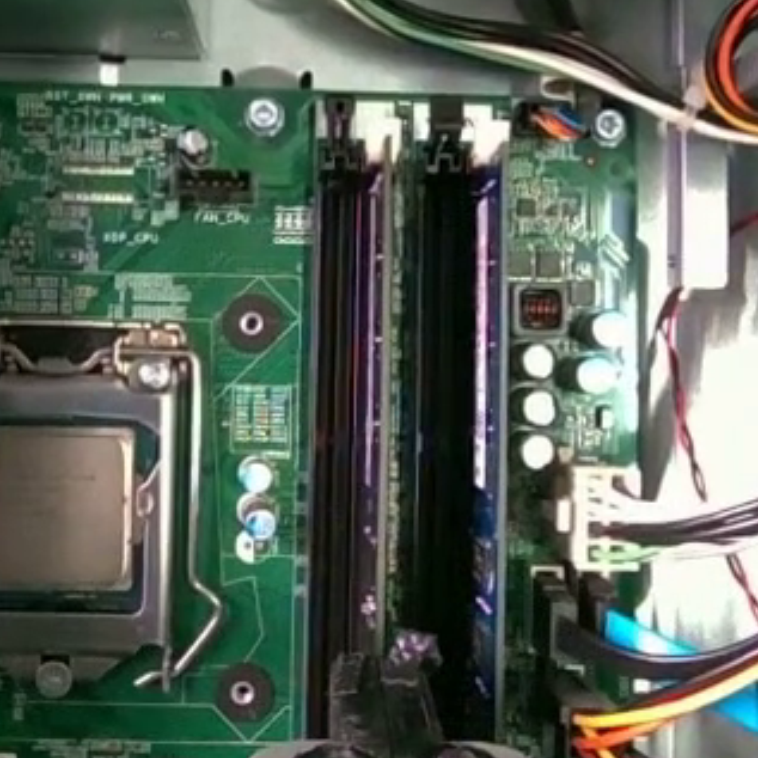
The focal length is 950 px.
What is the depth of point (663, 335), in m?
0.21
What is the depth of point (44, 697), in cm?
19.2
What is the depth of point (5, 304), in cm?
19.7
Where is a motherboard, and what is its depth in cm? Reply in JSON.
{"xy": [87, 194], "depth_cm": 19.8}
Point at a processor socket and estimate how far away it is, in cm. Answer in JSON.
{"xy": [63, 503], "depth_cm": 18.9}
